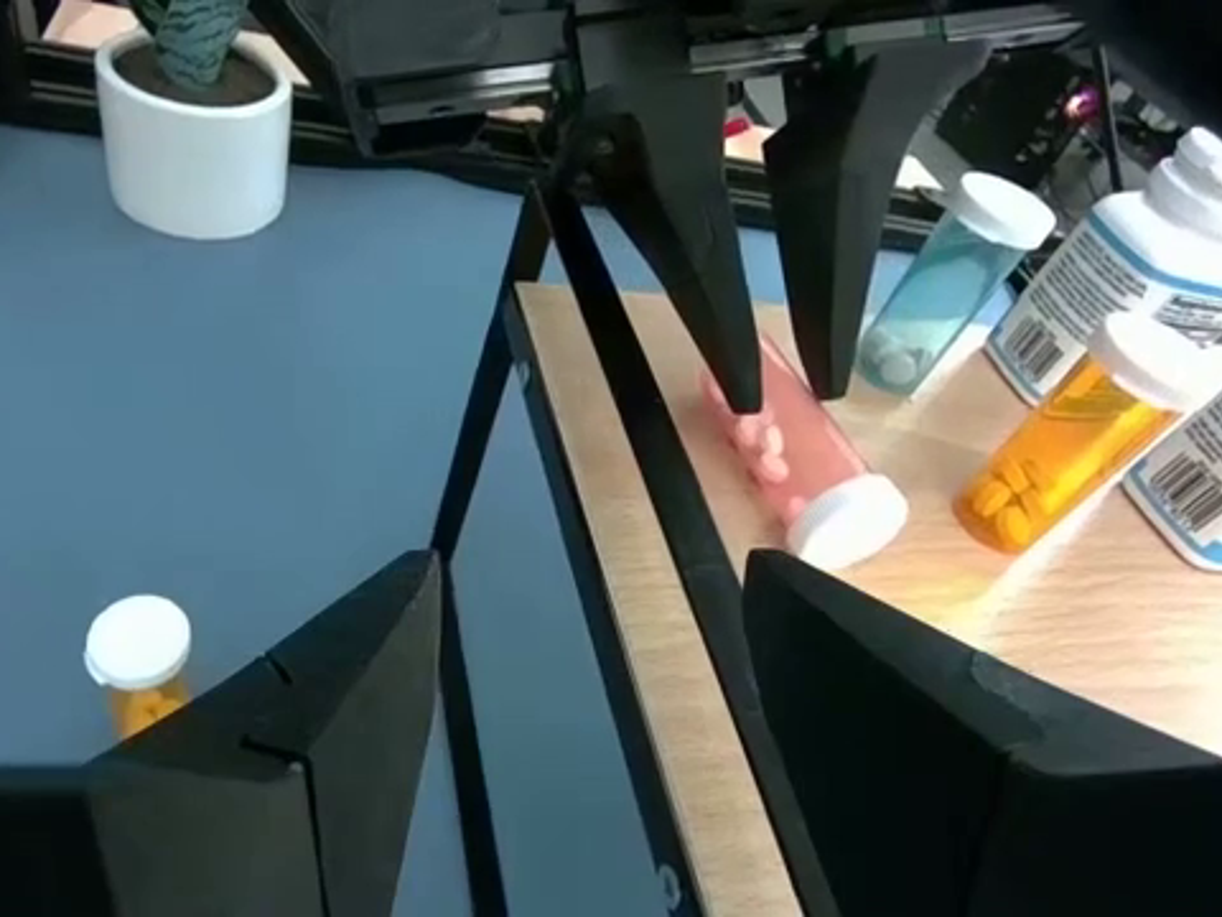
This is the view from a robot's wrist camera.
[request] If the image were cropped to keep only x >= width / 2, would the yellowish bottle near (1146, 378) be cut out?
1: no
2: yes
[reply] 1
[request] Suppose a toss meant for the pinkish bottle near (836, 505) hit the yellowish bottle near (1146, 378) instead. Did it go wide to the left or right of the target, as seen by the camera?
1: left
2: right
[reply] 2
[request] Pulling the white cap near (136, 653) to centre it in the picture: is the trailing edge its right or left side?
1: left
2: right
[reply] 1
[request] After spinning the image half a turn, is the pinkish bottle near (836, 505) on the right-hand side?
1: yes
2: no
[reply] 2
